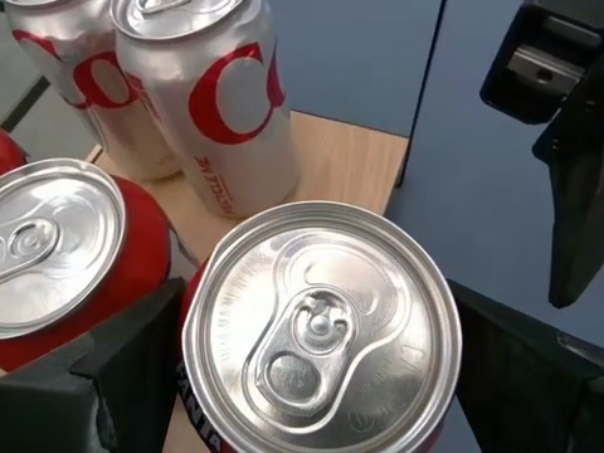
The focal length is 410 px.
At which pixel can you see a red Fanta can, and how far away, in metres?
[322, 329], 0.080 metres

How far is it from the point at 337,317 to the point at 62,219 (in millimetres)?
81

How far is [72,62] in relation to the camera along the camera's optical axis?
0.572 feet

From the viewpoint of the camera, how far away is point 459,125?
0.325 m

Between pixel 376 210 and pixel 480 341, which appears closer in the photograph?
pixel 480 341

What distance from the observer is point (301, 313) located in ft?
0.269

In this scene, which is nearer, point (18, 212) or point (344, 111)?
point (18, 212)

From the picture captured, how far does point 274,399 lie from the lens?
0.074m

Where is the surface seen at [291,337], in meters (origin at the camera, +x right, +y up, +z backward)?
(-0.002, -0.022, -0.079)

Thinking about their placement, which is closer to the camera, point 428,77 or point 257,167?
point 257,167

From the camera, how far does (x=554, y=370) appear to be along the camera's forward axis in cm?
6.7

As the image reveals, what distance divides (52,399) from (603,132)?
0.600 ft

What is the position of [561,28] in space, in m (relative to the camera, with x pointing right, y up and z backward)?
(0.097, 0.074, -0.159)

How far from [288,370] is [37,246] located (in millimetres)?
77

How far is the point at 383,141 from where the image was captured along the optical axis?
0.265 meters

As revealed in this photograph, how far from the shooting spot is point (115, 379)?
0.206 ft

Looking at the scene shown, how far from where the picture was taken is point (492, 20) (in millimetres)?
372

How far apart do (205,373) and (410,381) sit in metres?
0.039
